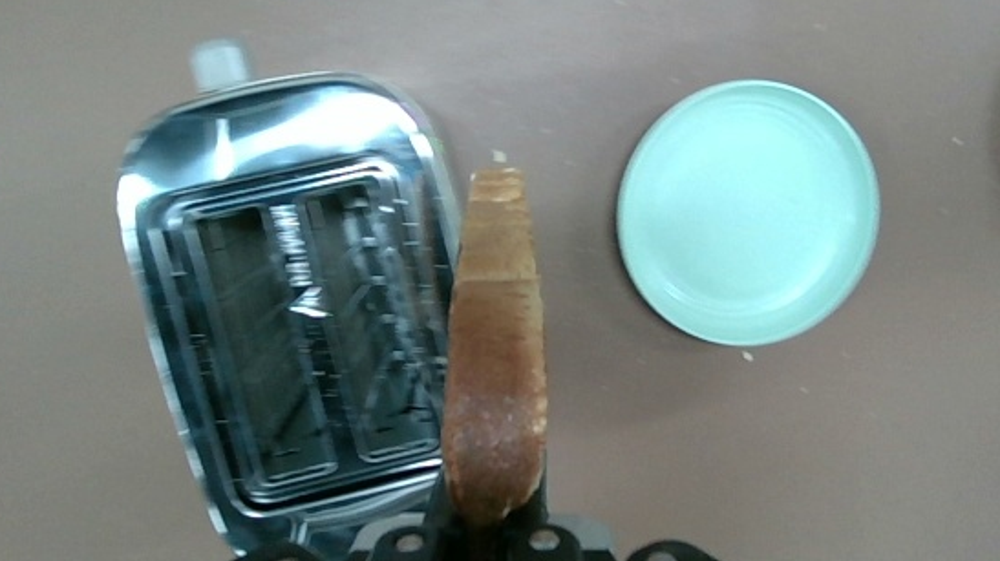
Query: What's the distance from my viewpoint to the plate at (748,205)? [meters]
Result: about 0.544 meters
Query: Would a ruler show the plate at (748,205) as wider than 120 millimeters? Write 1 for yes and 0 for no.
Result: 1
